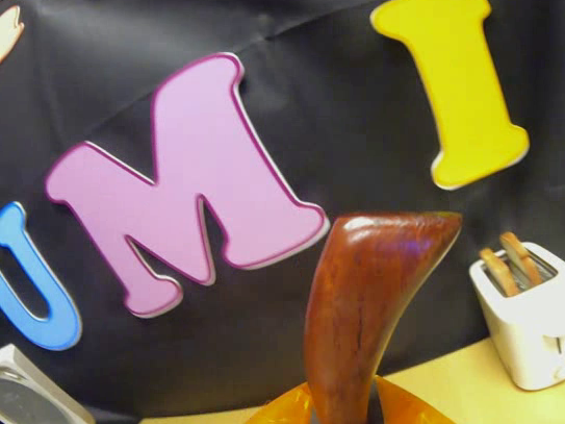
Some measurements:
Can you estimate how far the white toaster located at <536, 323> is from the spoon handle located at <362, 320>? About 33.4 cm, straight-line.
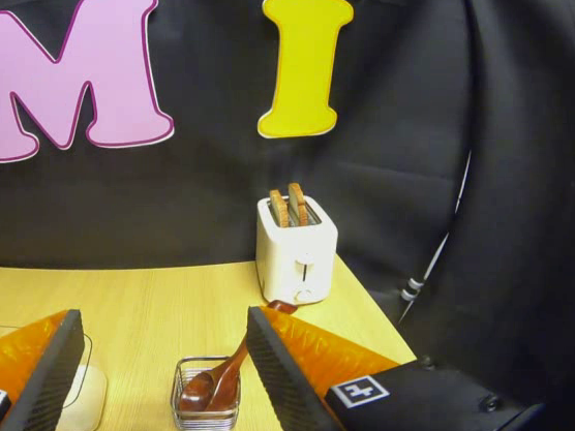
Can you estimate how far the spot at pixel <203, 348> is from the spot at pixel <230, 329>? About 6.6 cm, straight-line.
